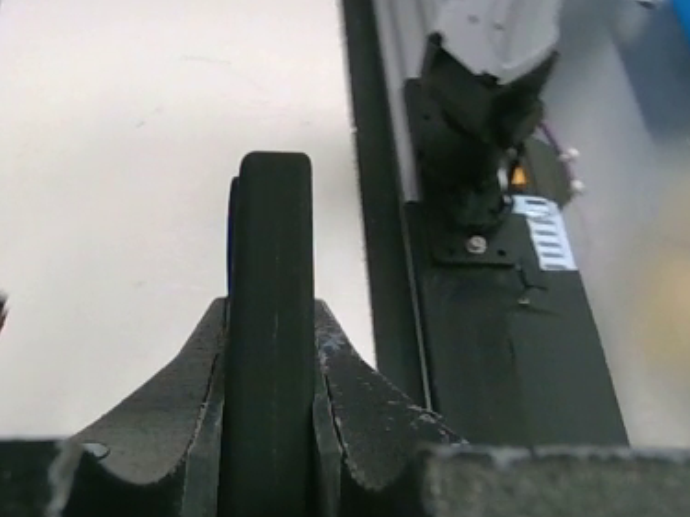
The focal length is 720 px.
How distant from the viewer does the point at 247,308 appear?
104mm

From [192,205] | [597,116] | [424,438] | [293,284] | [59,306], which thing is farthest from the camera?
[597,116]

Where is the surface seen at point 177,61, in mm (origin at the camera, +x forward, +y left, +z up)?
(639, 152, 179)

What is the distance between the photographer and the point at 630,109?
2.321ft

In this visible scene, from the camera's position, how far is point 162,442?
7.7 centimetres

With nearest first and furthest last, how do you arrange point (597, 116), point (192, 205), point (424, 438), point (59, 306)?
point (424, 438)
point (59, 306)
point (192, 205)
point (597, 116)

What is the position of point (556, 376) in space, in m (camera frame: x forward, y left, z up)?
(0.527, -0.148, -0.083)

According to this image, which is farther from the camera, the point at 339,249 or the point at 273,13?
the point at 273,13

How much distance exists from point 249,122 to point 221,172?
0.200 feet

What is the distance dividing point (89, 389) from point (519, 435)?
28.8 centimetres

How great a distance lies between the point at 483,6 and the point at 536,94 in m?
0.09

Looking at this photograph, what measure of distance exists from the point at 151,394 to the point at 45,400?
403mm

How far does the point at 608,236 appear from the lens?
0.61 metres

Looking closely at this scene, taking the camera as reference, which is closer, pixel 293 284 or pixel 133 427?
pixel 133 427

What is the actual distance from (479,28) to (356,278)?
0.659 feet

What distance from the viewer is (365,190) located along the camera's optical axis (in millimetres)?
600

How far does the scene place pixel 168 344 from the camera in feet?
1.61

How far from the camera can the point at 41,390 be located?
0.46 meters

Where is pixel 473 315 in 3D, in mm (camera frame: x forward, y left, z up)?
(544, -94, -42)

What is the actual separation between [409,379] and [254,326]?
421 millimetres

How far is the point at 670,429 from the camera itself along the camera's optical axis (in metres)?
0.53

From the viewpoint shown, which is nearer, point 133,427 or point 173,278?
point 133,427

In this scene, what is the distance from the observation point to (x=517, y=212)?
1.991ft
